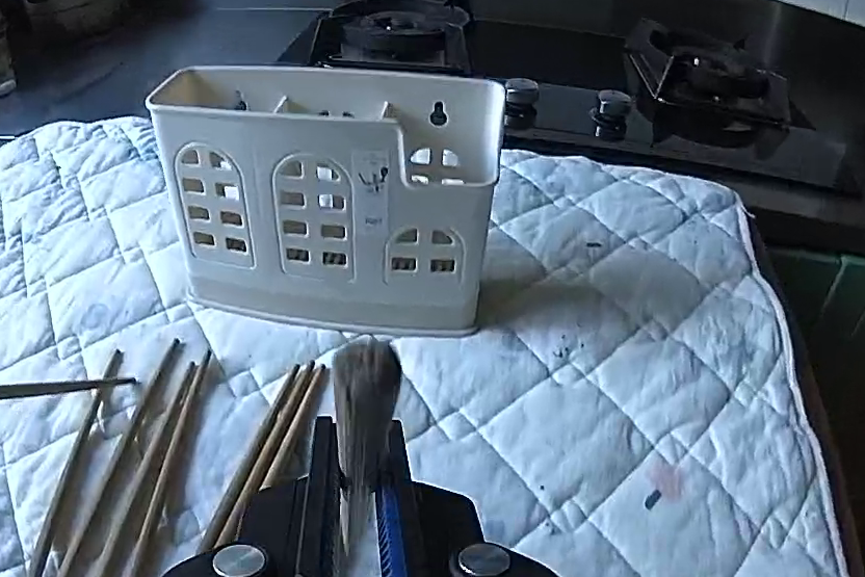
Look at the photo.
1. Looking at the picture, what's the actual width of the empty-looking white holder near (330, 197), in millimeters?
Just about 183 millimeters.
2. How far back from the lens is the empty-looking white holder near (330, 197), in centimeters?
34.0 centimeters from the camera.
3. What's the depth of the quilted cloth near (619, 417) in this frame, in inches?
The camera is 13.1 inches from the quilted cloth near (619, 417).
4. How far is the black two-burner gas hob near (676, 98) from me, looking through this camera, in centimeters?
Looks like 70.4 centimeters.
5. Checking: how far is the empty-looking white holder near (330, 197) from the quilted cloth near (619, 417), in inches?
About 8.0 inches, straight-line.
